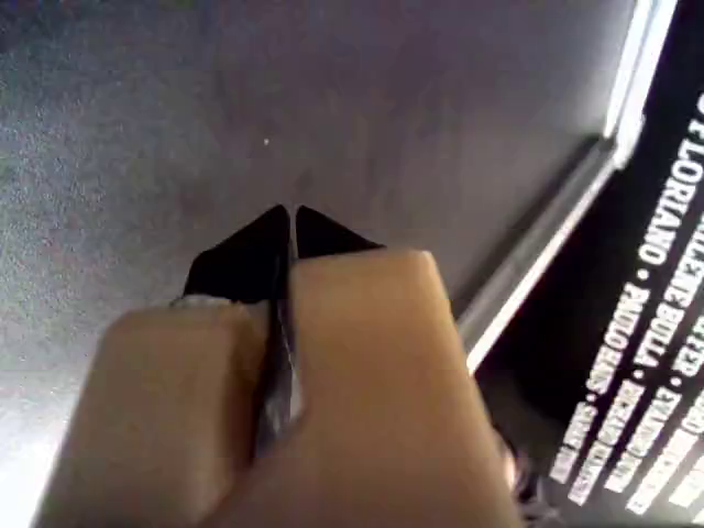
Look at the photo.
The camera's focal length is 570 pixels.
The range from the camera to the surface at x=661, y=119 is 22.3 inches.
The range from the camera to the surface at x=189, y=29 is 7.7 inches.
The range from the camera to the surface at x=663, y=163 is 23.4 inches.
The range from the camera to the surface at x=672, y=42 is 20.2 inches.
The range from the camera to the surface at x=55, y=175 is 7.4 inches.
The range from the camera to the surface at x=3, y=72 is 6.4 inches.
